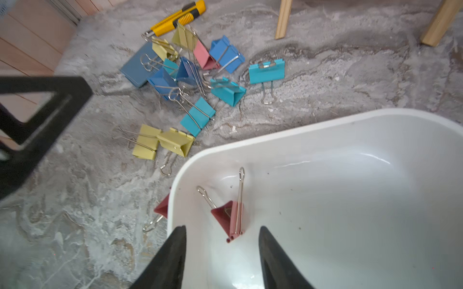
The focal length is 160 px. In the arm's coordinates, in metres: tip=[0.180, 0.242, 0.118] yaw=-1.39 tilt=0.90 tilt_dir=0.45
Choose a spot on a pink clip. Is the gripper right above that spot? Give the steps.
Pink clip: at (229, 217)
Where the gripper would land: (253, 224)
Offset right in the image ≈ -0.017 m
Offset up in the image ≈ 0.008 m
Image right, in the arm's axes = (cos(yaw), sin(yaw)) = (cos(-1.39), sin(-1.39)) = (0.180, -0.984)
Image up, in the arm's axes = (-sin(yaw), cos(yaw)) = (0.984, 0.180)
Move = offset right × image right + offset up × image up = -0.017 × (0.180, -0.984) + 0.008 × (0.984, 0.180) = (0.005, 0.018) m
Target = tip + move = (0.180, 0.242) + (0.005, 0.018) = (0.185, 0.260) m
Distance to move = √(0.005² + 0.018²) = 0.019 m
Lined up (within 0.02 m)? 0.019 < 0.02, so yes
